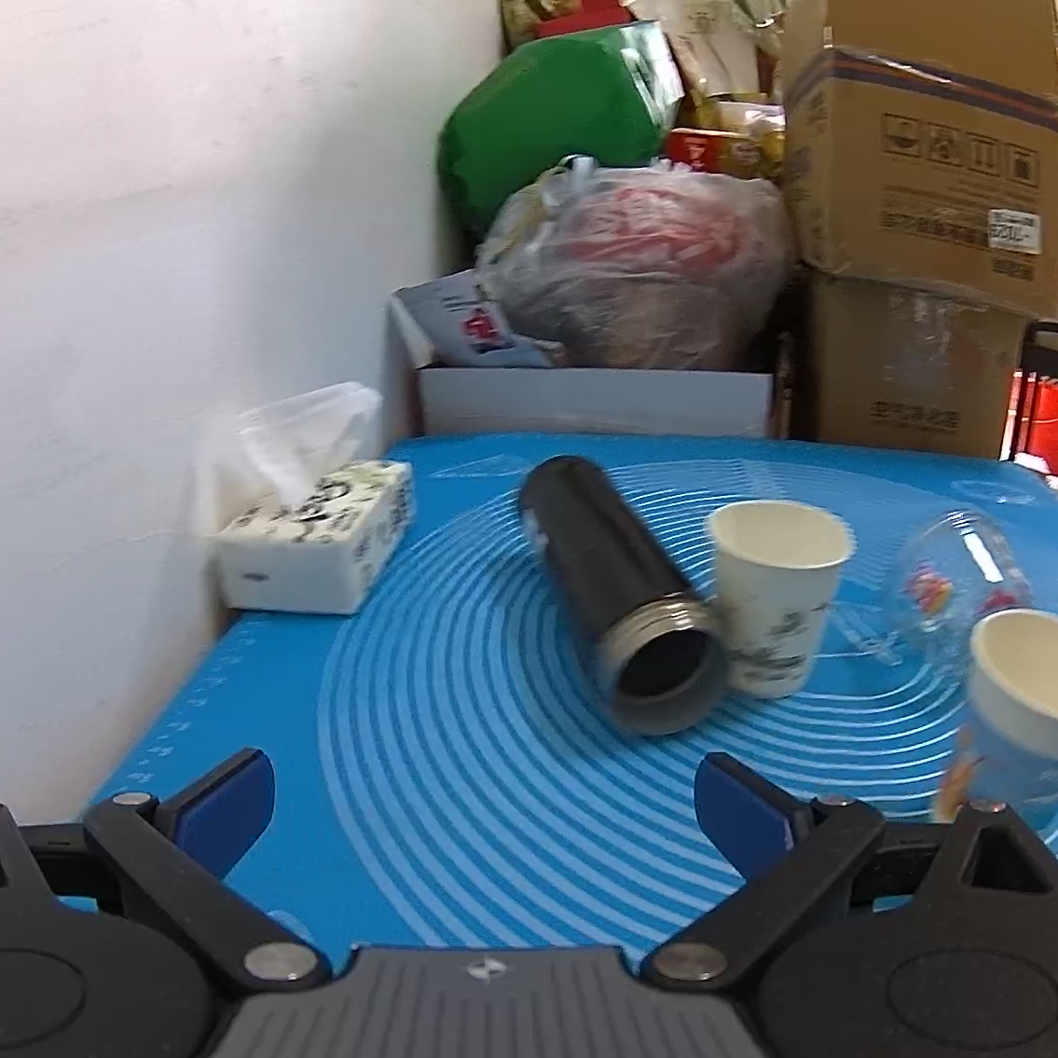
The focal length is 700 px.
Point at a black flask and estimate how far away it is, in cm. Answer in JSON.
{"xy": [616, 591], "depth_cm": 30.3}
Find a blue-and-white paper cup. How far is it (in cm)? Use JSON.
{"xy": [1040, 720], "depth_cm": 17.0}
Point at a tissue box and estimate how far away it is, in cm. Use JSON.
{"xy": [313, 542], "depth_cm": 39.2}
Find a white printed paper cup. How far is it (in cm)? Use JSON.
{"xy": [776, 596], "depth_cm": 28.7}
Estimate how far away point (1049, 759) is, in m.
0.172
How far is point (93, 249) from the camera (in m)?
0.280
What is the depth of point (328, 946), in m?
0.219
